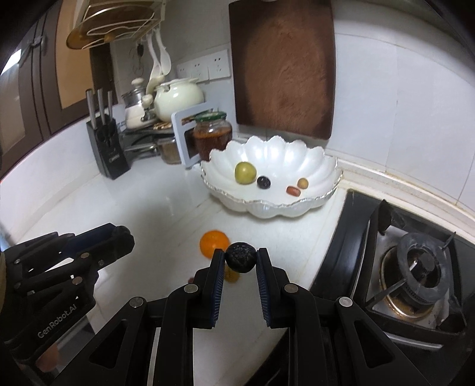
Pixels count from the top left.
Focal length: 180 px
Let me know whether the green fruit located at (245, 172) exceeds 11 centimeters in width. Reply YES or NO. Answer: NO
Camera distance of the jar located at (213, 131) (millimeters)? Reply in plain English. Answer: The jar located at (213, 131) is at a depth of 420 millimeters.
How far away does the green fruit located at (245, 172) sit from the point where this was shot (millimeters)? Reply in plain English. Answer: From the viewpoint of this photo, the green fruit located at (245, 172) is 375 millimeters away.
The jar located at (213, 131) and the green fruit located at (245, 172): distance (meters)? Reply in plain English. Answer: distance from the jar located at (213, 131) to the green fruit located at (245, 172) is roughly 0.141 meters
